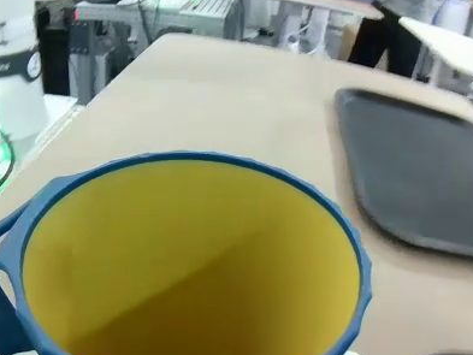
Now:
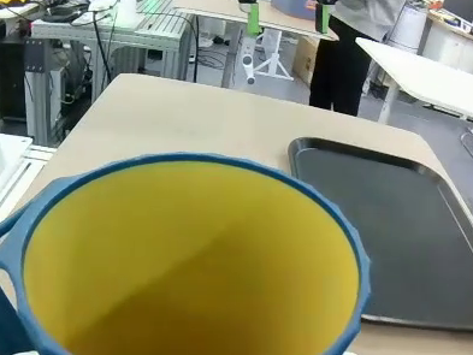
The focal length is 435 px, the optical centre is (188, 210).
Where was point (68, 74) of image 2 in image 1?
[112, 60]
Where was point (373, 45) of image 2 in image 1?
[417, 24]
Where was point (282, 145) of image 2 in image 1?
[326, 95]
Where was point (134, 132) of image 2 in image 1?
[177, 80]
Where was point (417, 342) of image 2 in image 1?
[470, 274]
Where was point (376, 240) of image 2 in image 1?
[424, 179]
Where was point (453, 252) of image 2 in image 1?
out of view
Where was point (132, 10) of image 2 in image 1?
out of view
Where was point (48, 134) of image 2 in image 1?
hidden
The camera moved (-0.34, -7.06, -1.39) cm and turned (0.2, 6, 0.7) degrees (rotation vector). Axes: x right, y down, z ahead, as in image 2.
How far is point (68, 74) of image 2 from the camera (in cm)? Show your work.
Same point in image 1: (112, 60)
Lens distortion: too large to triangulate
Estimated depth ~ 210.3 cm
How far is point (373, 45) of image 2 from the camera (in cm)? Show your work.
Same point in image 1: (417, 24)
Lens distortion: too large to triangulate
Estimated depth ~ 143.3 cm
